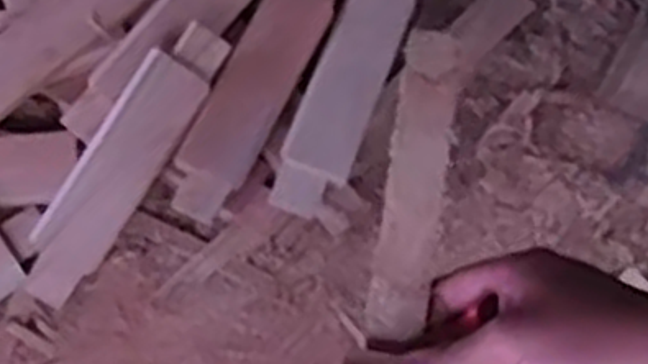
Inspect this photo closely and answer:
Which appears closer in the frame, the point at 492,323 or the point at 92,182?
the point at 492,323

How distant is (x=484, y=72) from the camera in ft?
4.69

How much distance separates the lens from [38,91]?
1.35 meters

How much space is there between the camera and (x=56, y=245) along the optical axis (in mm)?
1324

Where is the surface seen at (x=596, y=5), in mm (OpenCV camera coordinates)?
(326, -211, 1442)

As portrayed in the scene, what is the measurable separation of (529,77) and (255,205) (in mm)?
358

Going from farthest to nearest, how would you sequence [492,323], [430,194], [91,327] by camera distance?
1. [91,327]
2. [430,194]
3. [492,323]

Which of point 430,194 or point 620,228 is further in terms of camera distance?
point 620,228

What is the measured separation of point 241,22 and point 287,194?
20.7 centimetres

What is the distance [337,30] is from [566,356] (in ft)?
3.11

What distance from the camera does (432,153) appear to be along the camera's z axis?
22.92 inches

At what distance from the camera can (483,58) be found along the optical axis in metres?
1.43

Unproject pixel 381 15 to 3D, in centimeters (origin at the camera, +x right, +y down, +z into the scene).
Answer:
(6.8, -19.7, 141.3)

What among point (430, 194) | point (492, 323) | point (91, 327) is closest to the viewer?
point (492, 323)

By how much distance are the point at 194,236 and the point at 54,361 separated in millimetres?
205

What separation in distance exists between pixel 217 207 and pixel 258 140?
0.09m

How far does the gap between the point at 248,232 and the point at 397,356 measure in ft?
2.60

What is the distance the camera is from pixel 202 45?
52.45 inches

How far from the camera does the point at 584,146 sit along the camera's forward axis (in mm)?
1383

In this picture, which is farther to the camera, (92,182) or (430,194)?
(92,182)

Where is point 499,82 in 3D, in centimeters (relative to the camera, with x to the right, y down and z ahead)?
(20.7, -11.7, 141.9)

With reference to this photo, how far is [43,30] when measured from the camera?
1.37 m

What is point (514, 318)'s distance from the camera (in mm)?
514
